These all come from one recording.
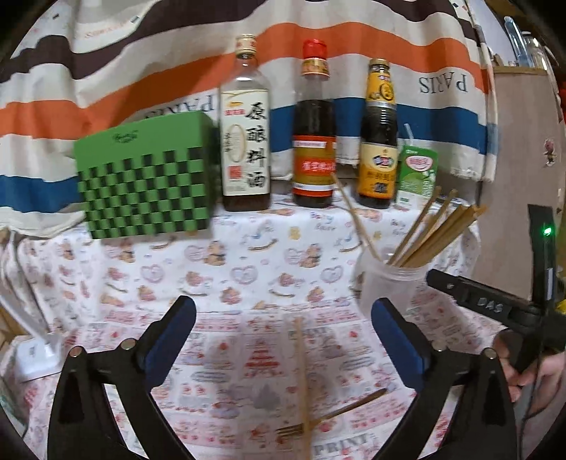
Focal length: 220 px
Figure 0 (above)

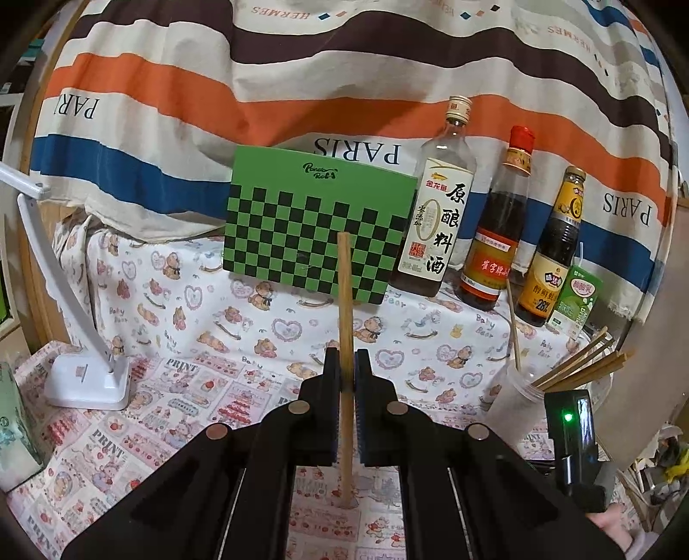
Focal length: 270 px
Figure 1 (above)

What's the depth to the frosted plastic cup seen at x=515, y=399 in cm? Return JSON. {"answer_cm": 26.2}
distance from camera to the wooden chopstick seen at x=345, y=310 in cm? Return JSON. {"answer_cm": 11.9}
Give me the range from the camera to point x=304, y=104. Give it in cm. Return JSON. {"answer_cm": 25.1}
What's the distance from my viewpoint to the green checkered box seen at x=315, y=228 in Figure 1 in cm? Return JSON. {"answer_cm": 23.8}
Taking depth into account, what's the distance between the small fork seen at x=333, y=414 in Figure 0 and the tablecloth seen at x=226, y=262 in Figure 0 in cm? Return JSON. {"answer_cm": 22.4}
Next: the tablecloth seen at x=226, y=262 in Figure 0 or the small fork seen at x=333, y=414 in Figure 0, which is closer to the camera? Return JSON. {"answer": "small fork"}
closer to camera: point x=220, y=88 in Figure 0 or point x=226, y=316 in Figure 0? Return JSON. {"answer": "point x=220, y=88 in Figure 0"}
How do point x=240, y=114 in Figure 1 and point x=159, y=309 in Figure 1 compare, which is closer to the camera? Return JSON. {"answer": "point x=240, y=114 in Figure 1"}
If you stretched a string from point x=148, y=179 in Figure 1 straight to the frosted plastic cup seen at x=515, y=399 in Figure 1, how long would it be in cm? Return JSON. {"answer_cm": 54.9}
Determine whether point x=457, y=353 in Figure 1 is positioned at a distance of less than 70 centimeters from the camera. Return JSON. {"answer": true}
